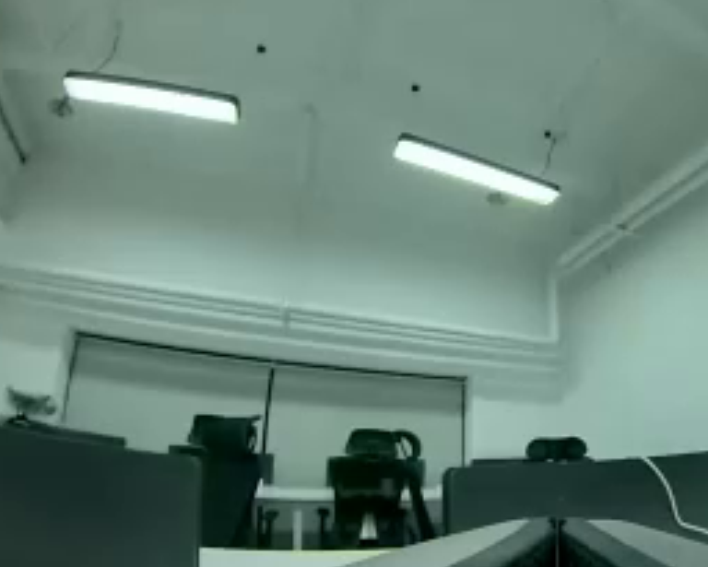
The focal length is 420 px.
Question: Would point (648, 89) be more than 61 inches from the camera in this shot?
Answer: Yes.

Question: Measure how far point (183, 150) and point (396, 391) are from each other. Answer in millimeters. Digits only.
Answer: 2813

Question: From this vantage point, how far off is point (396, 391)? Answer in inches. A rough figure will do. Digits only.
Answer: 157

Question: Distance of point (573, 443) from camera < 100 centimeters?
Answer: No.

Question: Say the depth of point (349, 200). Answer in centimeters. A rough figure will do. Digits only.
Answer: 407

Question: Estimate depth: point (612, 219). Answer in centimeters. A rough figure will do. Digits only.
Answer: 309

